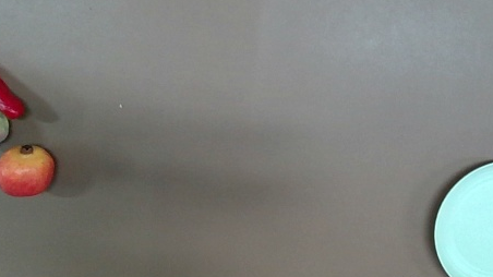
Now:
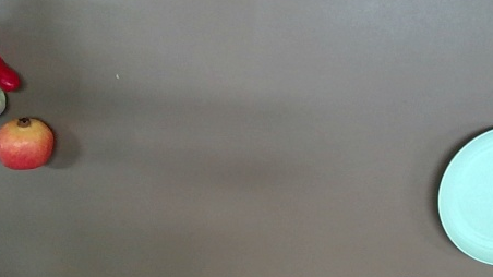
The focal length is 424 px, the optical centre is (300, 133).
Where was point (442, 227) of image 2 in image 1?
[438, 260]
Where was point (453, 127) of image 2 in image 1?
[448, 161]
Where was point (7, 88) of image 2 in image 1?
[11, 116]
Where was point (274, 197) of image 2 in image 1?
[272, 228]
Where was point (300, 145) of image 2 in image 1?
[299, 177]
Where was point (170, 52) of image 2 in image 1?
[174, 84]
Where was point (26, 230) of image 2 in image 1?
[21, 258]
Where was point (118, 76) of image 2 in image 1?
[121, 106]
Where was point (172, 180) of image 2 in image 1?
[171, 209]
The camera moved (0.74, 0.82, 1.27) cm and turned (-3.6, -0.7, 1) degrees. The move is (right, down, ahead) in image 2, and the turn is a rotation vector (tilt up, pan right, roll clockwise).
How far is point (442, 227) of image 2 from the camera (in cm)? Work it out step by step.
In image 1: (438, 260)
Lens distortion: small
With the camera's turn undone = (438, 260) rotated by (3.6, 0.7, -1) degrees = (443, 229)
Parallax in y = 229 - 227 = 2 px, too small to triangulate
Depth by eye ~ 66.4 cm
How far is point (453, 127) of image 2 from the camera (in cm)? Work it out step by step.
In image 1: (448, 161)
Lens distortion: small
With the camera's turn undone = (448, 161) rotated by (3.6, 0.7, -1) degrees = (454, 132)
Parallax in y = 132 - 127 = 5 px, too small to triangulate
Depth by eye ~ 62.9 cm
